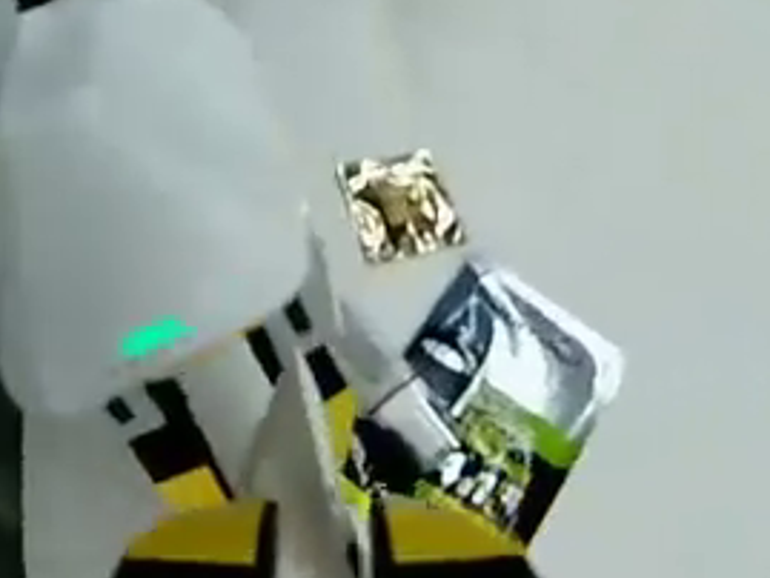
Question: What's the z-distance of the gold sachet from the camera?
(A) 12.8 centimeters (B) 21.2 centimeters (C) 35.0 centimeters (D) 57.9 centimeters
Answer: (C) 35.0 centimeters

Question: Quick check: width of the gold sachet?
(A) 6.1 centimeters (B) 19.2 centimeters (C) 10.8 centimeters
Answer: (A) 6.1 centimeters

